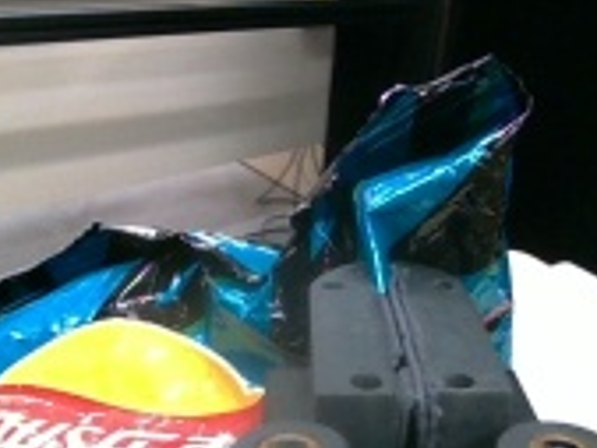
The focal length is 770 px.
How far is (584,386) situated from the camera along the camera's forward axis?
0.552m

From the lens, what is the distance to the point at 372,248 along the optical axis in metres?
0.131

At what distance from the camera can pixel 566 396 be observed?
1.762 ft

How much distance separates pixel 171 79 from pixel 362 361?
1790 mm

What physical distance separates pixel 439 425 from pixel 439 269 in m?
0.052

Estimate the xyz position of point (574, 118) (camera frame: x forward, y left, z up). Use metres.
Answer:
(1.582, -0.565, 0.215)

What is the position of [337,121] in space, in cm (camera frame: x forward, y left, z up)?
(158.7, -8.0, 20.7)

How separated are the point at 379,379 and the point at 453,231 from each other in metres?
0.053

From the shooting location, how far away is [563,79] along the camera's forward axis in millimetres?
1590

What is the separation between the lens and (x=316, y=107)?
2271mm

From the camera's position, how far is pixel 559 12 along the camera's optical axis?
1.575m

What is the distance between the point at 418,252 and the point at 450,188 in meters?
0.012

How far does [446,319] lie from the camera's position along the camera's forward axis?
101mm

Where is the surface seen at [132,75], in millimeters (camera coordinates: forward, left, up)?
(1725, 366, 325)

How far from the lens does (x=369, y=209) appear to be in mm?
132

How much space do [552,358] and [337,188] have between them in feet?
1.575

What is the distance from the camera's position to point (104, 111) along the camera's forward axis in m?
1.706
